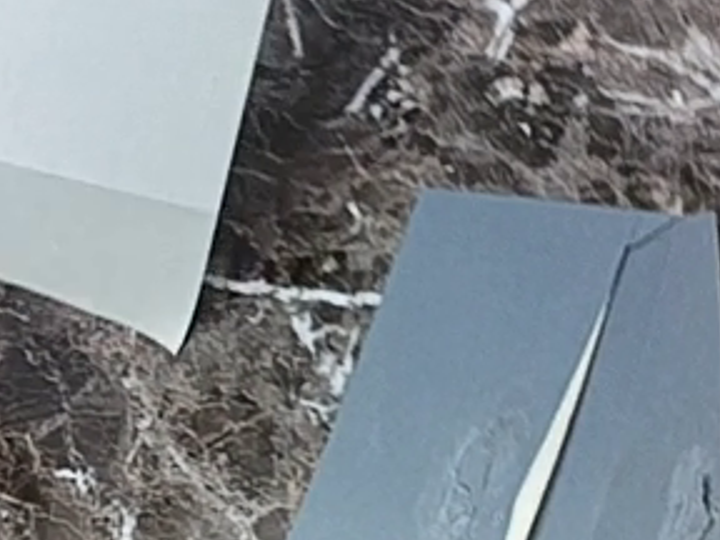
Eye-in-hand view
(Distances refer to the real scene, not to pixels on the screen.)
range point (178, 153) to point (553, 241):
5.7 inches.
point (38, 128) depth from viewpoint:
12.1 inches.
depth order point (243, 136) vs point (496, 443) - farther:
Point (243, 136).
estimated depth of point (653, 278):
11.2 inches.
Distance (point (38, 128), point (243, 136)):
5.2 inches.
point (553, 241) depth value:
12.2 inches.
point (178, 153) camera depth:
12.5 inches.
